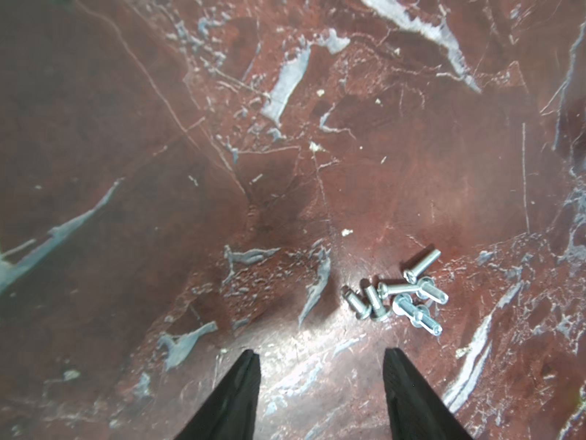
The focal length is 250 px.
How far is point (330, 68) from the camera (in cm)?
10.9
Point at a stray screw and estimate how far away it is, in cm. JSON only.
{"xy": [381, 312], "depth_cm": 12.2}
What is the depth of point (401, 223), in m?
0.126
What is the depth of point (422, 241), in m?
0.131
